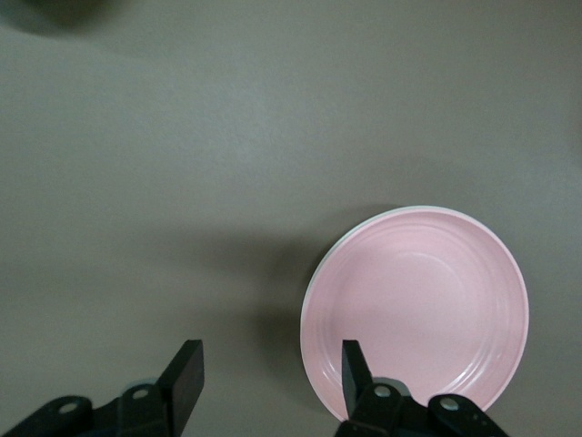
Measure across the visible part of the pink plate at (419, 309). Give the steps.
Physical span ≈ 19.3 cm
Edges: (300, 317), (528, 303)
Span in pixels = sqrt((528 - 300)^2 + (317 - 303)^2) = 228 px
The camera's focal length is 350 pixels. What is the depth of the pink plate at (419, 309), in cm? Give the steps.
Depth = focal length * physical span / span in pixels = 350 * 19.3 / 228 = 29.6 cm
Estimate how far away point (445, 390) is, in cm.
31.6
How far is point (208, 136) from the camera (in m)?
0.284
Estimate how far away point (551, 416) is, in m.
0.340
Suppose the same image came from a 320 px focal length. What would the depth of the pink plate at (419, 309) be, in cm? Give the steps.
Depth = focal length * physical span / span in pixels = 320 * 19.3 / 228 = 27.1 cm
